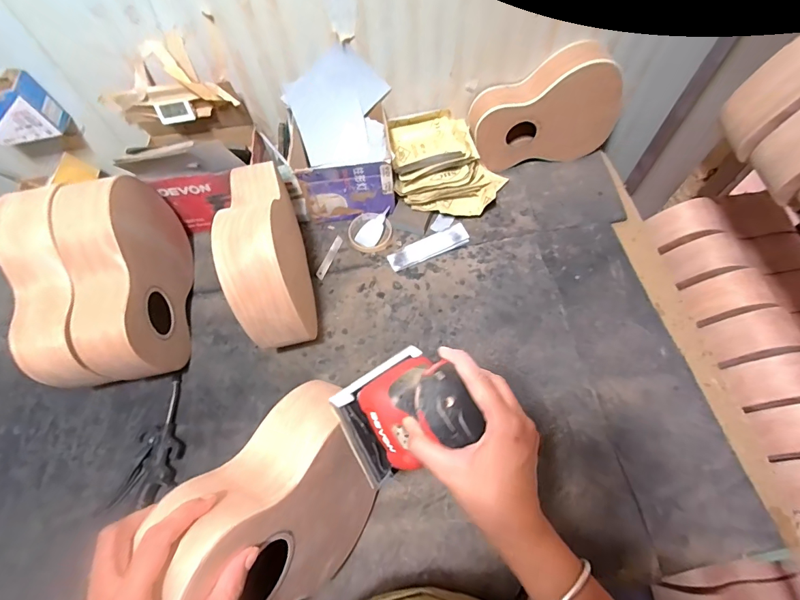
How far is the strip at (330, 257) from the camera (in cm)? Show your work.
Opposite edges: (341, 236), (318, 279)
Real span ≈ 9.2 cm
Span in the image = sqrt((341 - 318)^2 + (279 - 236)^2) = 49 px
Focal length ≈ 400 px
Depth = focal length * real span / span in the image = 400 * 9.2 / 49 = 75.1 cm
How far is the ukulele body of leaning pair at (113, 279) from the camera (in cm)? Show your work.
Opposite edges: (111, 176), (144, 377)
Real span ≈ 31.1 cm
Span in the image = sqrt((144 - 111)^2 + (377 - 176)^2) = 204 px
Depth = focal length * real span / span in the image = 400 * 31.1 / 204 = 61.0 cm
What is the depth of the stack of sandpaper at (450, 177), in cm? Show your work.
Opposite edges: (395, 179), (508, 179)
Real span ≈ 22.0 cm
Span in the image = 508 - 395 = 113 px
Depth = focal length * real span / span in the image = 400 * 22.0 / 113 = 77.9 cm
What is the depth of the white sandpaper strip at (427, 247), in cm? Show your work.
Opposite edges: (390, 266), (467, 231)
Real span ≈ 15.8 cm
Span in the image = sqrt((467 - 390)^2 + (266 - 231)^2) = 85 px
Depth = focal length * real span / span in the image = 400 * 15.8 / 85 = 74.4 cm
